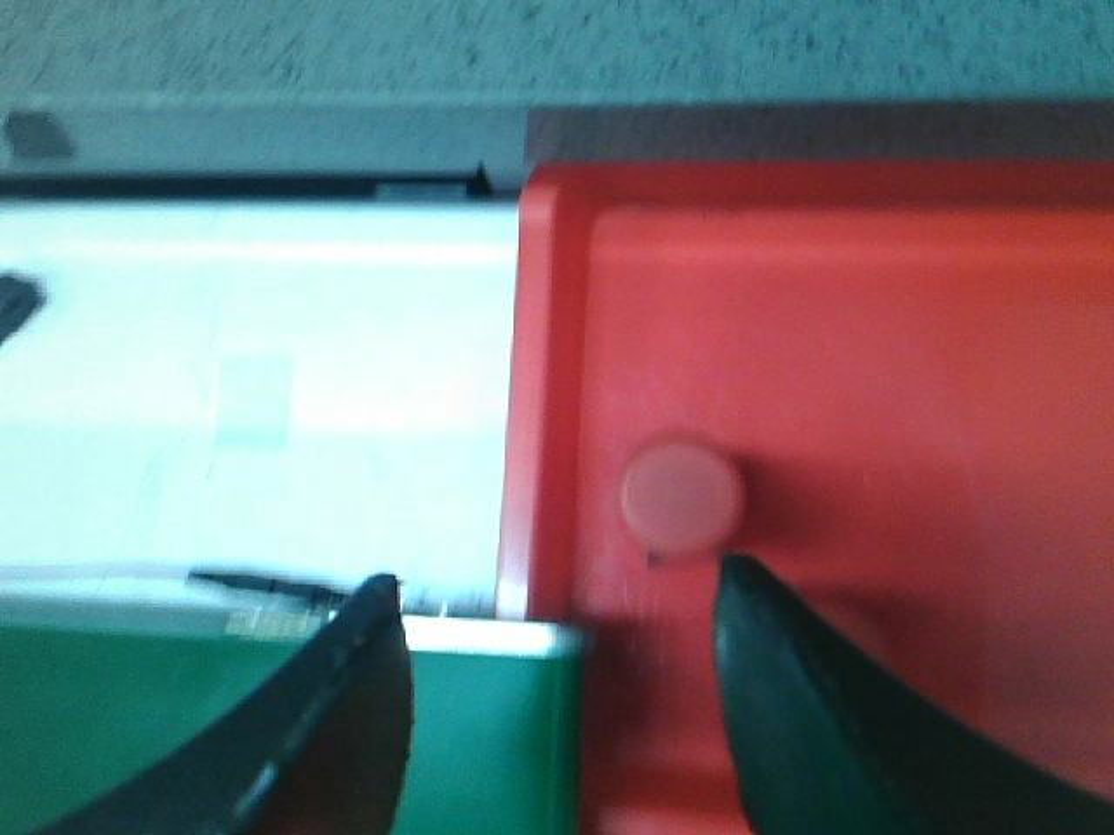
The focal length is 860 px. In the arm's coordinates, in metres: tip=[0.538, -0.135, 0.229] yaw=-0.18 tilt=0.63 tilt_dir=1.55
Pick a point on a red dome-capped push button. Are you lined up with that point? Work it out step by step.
Red dome-capped push button: at (683, 487)
Spot straight below the gripper: (634, 628)
Gap right in the picture ≈ 0.018 m
Gap up in the picture ≈ 0.039 m
Picture right, in the arm's axes = (cos(yaw), sin(yaw)) = (cos(-0.18), sin(-0.18)) = (0.984, -0.179)
Picture up, in the arm's axes = (-sin(yaw), cos(yaw)) = (0.179, 0.984)
Move = gap right × picture right + gap up × picture up = 0.018 × (0.984, -0.179) + 0.039 × (0.179, 0.984) = (0.025, 0.035) m
Target = tip + move = (0.538, -0.135) + (0.025, 0.035) = (0.563, -0.100) m
Length of the move = √(0.025² + 0.035²) = 0.043 m
Lined up (within 0.02 m)? 0.043 ≥ 0.02, so no
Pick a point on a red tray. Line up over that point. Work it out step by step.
Red tray: at (888, 334)
Spot straight below the gripper: (634, 628)
Gap right in the picture ≈ 0.099 m
Gap up in the picture ≈ 0.104 m
Picture right, in the arm's axes = (cos(yaw), sin(yaw)) = (cos(-0.18), sin(-0.18)) = (0.984, -0.179)
Picture up, in the arm's axes = (-sin(yaw), cos(yaw)) = (0.179, 0.984)
Move = gap right × picture right + gap up × picture up = 0.099 × (0.984, -0.179) + 0.104 × (0.179, 0.984) = (0.116, 0.085) m
Target = tip + move = (0.538, -0.135) + (0.116, 0.085) = (0.654, -0.050) m
Length of the move = √(0.116² + 0.085²) = 0.144 m
Lined up to begin with (within 0.02 m)? 0.144 ≥ 0.02, so no
